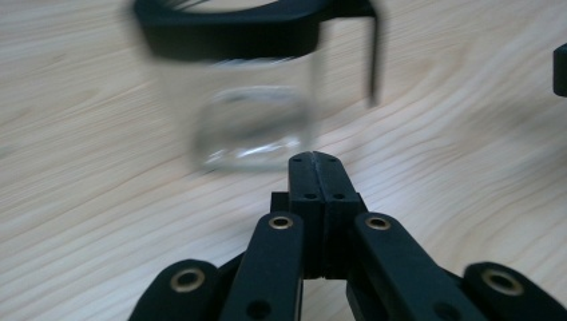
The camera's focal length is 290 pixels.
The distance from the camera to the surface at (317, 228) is 8.4 cm.
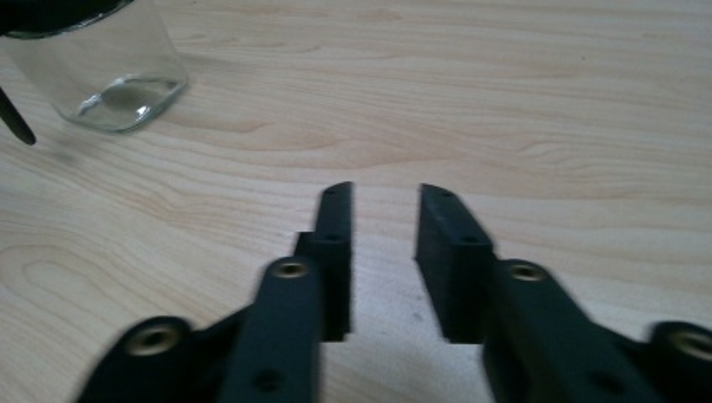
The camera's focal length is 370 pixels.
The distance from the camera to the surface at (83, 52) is 21.5 cm.
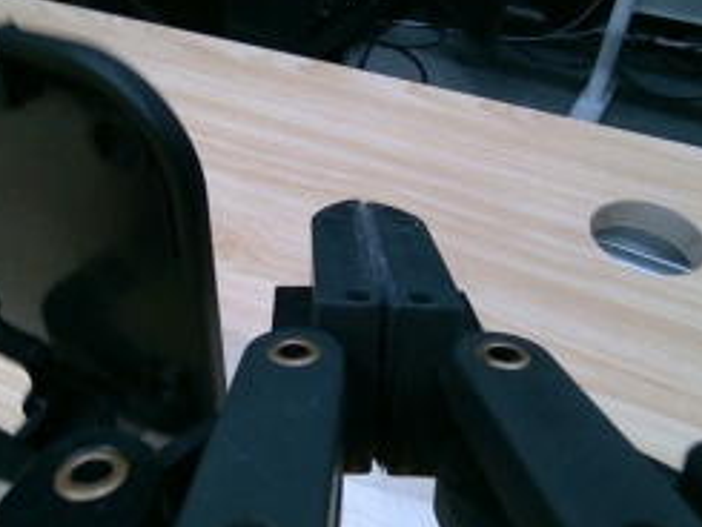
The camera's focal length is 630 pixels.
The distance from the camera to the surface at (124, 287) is 11.3 cm.
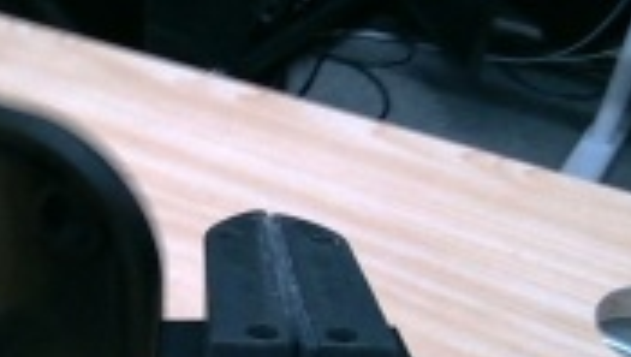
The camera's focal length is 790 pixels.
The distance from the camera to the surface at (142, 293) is 8.8 cm.
